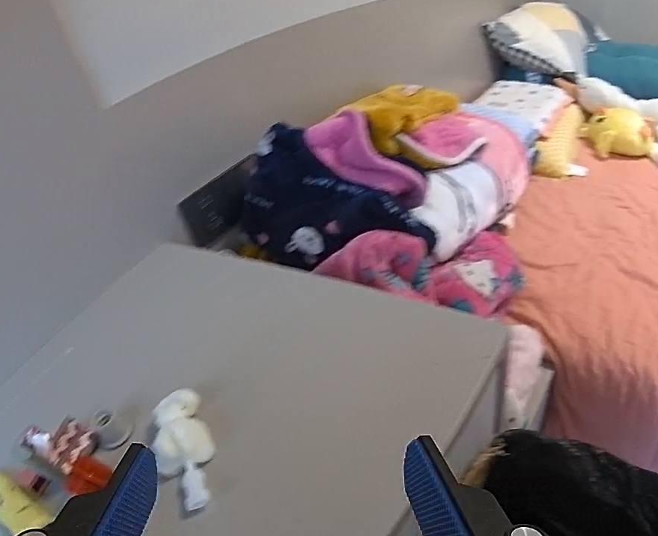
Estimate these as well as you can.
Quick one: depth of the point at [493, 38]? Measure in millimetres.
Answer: The picture puts the point at [493, 38] at a depth of 1479 millimetres.
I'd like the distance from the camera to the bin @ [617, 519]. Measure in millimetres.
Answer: The z-distance from the camera to the bin @ [617, 519] is 308 millimetres.
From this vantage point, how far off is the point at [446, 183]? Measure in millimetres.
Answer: The distance from the camera to the point at [446, 183] is 750 millimetres.
